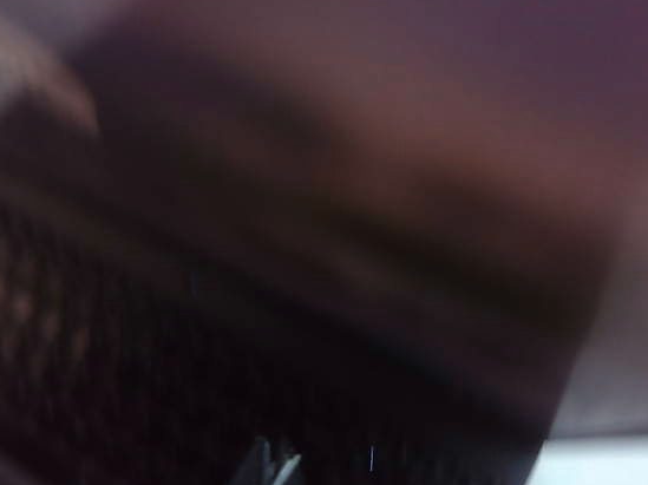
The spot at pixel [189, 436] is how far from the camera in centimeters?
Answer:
Roughly 24.4 cm.
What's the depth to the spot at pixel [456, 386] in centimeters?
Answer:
Roughly 23.4 cm.
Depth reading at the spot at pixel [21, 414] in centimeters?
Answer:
Roughly 25.7 cm.
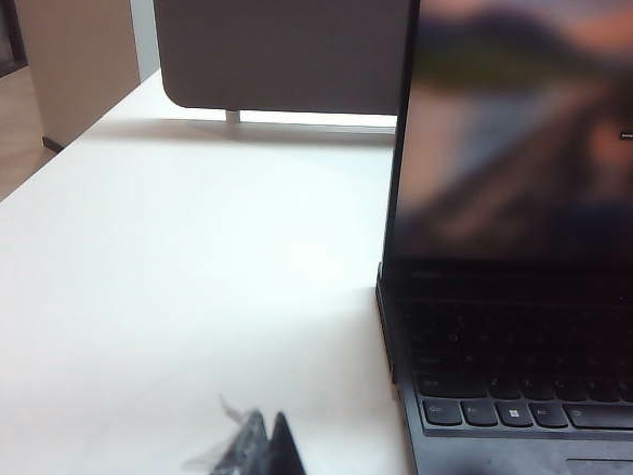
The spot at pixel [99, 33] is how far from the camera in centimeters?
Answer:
Roughly 235.5 cm.
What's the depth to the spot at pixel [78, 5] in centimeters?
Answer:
Roughly 233.4 cm.
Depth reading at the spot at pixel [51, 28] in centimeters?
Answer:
Roughly 250.0 cm.
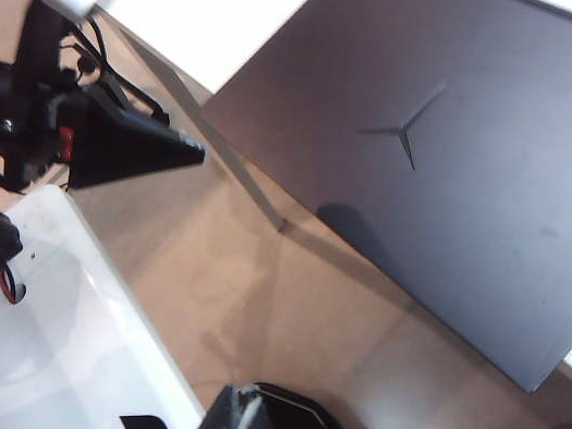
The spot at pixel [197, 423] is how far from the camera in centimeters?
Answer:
Roughly 36.7 cm.
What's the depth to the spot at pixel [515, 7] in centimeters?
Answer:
Roughly 40.0 cm.
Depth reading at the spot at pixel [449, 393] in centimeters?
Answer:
Roughly 99.5 cm.
